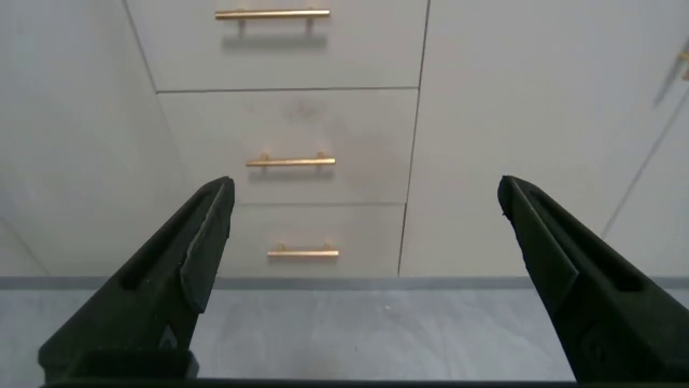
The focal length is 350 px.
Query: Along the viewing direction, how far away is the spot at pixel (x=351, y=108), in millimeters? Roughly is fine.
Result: Roughly 564 mm
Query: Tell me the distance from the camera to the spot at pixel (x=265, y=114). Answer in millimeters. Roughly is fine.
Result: Roughly 570 mm
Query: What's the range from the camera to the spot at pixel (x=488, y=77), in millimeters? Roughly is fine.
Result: Roughly 534 mm
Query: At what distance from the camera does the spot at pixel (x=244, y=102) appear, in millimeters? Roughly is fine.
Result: Roughly 557 mm
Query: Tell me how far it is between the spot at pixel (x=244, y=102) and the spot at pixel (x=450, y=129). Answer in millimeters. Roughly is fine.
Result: Roughly 341 mm
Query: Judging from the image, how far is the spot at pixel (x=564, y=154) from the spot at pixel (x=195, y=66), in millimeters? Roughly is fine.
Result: Roughly 636 mm
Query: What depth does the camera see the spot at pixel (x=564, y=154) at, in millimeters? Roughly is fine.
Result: Roughly 625 mm
